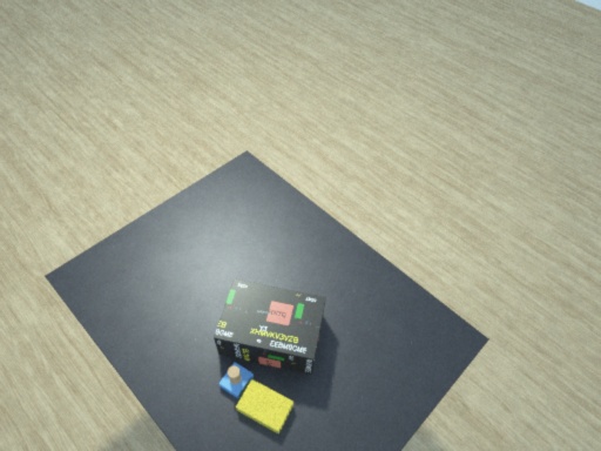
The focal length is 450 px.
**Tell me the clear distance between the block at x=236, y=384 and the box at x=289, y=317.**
approximately 17 mm

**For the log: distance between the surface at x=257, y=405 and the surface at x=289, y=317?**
approximately 214 mm

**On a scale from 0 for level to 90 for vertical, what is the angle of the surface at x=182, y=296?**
approximately 0°

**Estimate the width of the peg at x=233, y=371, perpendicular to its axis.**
approximately 28 mm

